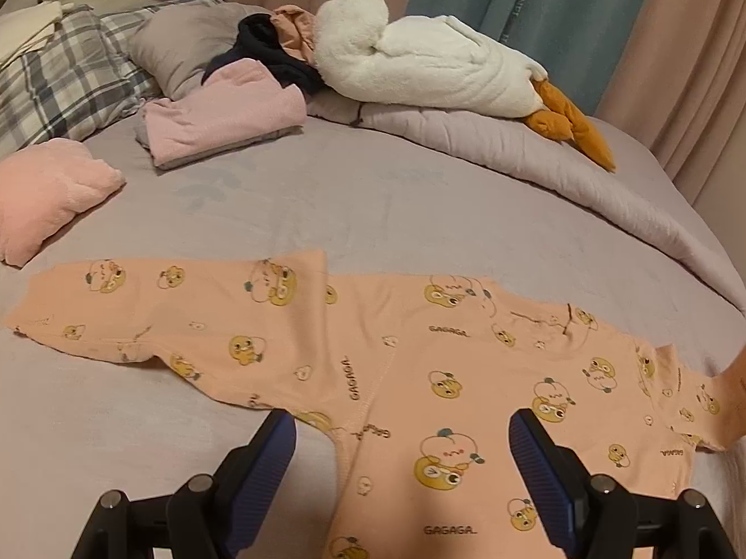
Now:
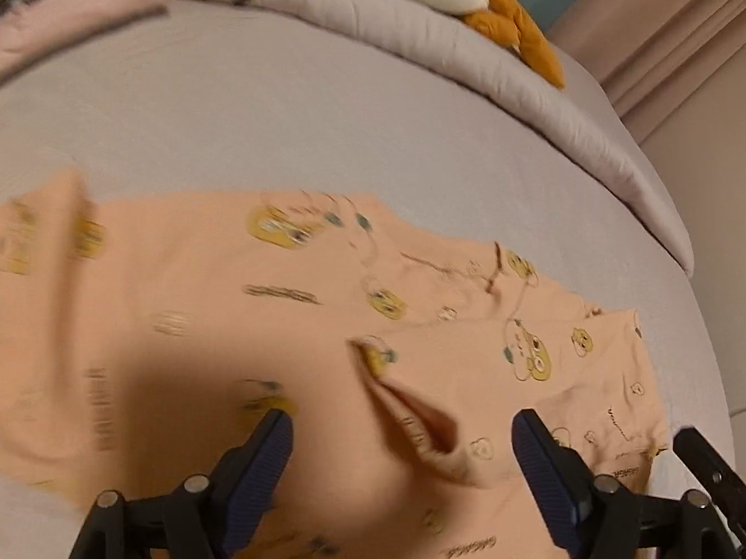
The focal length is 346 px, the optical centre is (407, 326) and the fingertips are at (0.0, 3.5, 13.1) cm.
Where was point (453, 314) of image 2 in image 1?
[543, 345]
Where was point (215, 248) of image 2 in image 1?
[408, 306]
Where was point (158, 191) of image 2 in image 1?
[363, 271]
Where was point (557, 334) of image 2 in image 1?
[612, 359]
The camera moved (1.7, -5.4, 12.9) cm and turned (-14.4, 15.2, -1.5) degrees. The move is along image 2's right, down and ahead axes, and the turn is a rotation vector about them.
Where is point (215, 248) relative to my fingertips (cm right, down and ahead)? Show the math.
Same point in image 1: (408, 306)
Lens distortion: too large to triangulate
Estimated depth ≈ 14.4 cm
Right of the camera ≈ -9.2 cm
Down from the camera ≈ -3.7 cm
Offset = (right, down, depth) - fingertips = (-9.2, -3.7, 14.4) - (0.0, 3.5, 13.1) = (-9.2, -7.2, 1.3) cm
Would the fingertips close on that exact spot? no
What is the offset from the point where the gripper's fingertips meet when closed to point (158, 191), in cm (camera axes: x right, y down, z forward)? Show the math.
Same point in image 1: (363, 271)
Lens distortion: too large to triangulate
Estimated depth ≈ 13.9 cm
Right of the camera ≈ -13.4 cm
Down from the camera ≈ -7.2 cm
Offset = (right, down, depth) - fingertips = (-13.4, -7.2, 13.9) - (0.0, 3.5, 13.1) = (-13.4, -10.7, 0.8) cm
Would the fingertips close on that exact spot? no
